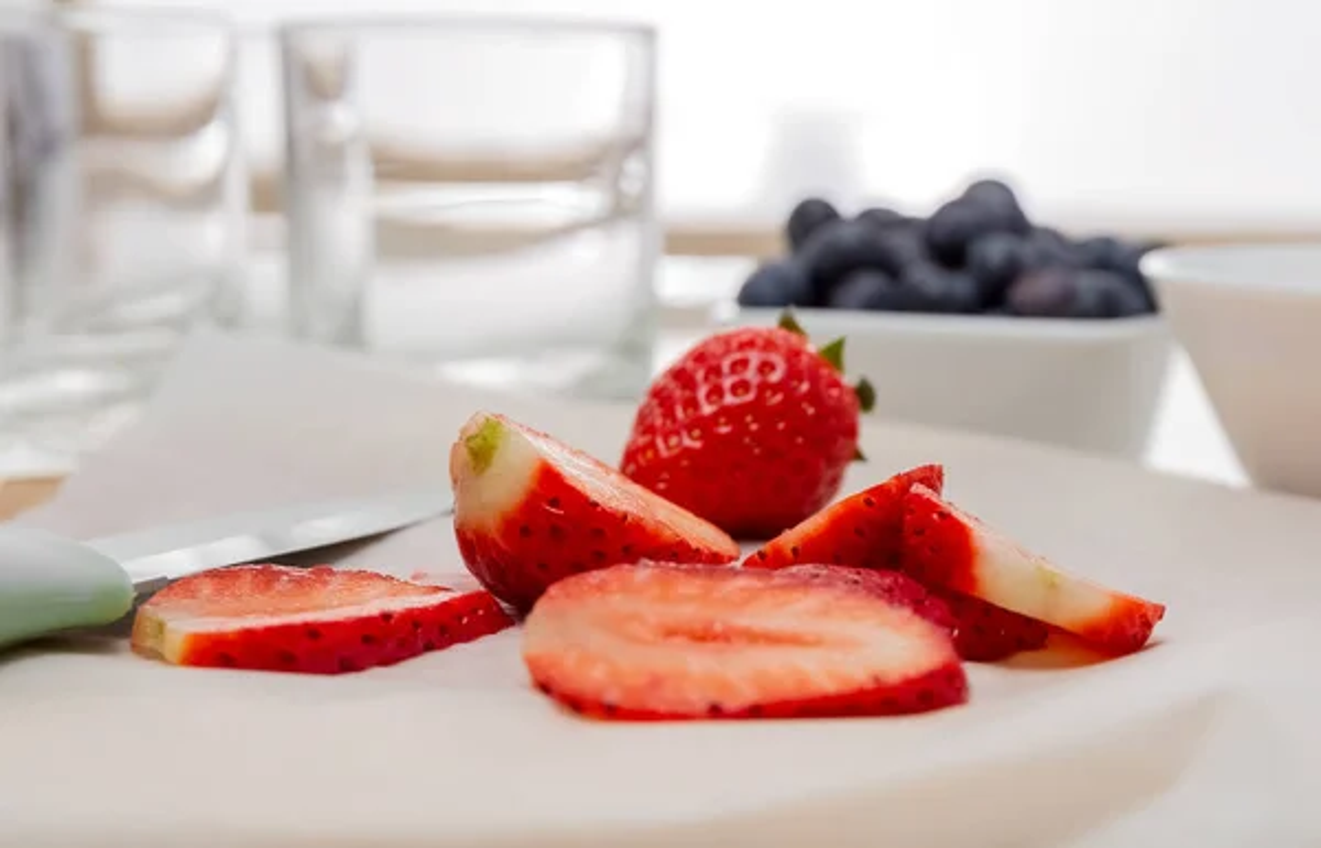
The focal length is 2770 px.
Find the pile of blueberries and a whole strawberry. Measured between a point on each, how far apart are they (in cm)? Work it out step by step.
Pile of blueberries: pixel (950, 263), depth ≈ 49.9 cm
Whole strawberry: pixel (749, 430), depth ≈ 38.1 cm
Gap in the image plane ≈ 5.0 cm
Depth gap = 49.9 - 38.1 = 11.8 cm
Distance = √(gap in the image plane² + depth gap²) = √(5.0² + 11.8²) = 12.8 cm
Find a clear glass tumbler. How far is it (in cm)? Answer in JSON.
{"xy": [476, 199], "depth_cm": 50.4}
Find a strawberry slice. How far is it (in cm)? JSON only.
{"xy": [736, 644], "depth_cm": 30.6}
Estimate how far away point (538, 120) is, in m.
0.50
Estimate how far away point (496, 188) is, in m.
0.51
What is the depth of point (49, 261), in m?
0.49
